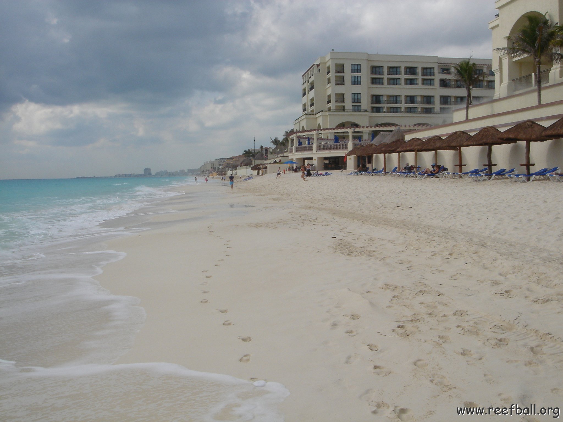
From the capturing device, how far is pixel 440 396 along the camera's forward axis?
2770 millimetres

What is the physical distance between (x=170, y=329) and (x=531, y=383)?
367 centimetres

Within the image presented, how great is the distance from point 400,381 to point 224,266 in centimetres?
463

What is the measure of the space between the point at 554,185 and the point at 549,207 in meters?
5.45

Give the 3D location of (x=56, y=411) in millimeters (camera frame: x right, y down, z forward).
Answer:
(-1831, 1630, 2908)

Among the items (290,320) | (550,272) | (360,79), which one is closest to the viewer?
(290,320)

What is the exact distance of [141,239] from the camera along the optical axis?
10695 mm

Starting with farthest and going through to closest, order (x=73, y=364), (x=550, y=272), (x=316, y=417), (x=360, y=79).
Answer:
(x=360, y=79) > (x=550, y=272) > (x=73, y=364) > (x=316, y=417)

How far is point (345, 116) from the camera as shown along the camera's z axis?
54188 millimetres

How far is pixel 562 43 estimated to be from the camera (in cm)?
1873

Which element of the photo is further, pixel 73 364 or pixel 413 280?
pixel 413 280

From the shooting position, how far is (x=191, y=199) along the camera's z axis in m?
27.7

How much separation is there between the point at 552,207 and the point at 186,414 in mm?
10229

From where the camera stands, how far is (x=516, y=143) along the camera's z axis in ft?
57.8

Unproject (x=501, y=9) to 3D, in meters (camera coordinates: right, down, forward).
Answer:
(15.95, -14.61, 25.89)

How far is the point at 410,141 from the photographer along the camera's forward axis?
24297 mm

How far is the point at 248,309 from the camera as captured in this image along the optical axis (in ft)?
15.8

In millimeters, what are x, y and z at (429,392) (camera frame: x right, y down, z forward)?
(1172, 1435, 2828)

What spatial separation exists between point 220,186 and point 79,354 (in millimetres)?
48338

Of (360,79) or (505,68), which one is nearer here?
(505,68)

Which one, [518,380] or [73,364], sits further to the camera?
[73,364]

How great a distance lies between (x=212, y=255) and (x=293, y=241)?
2.00 m

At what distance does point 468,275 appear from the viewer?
5512 millimetres
